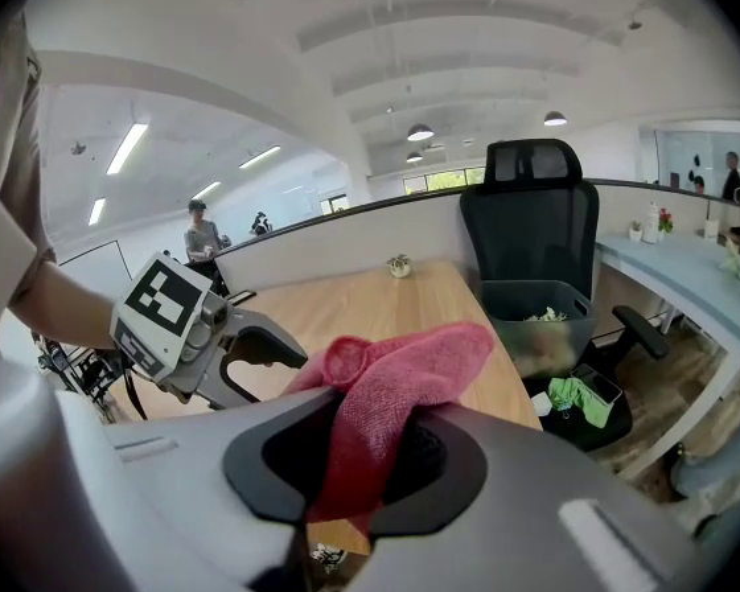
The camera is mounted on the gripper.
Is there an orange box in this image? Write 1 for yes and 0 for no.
0
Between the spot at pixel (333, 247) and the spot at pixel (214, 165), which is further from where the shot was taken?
the spot at pixel (214, 165)
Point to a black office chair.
(529, 220)
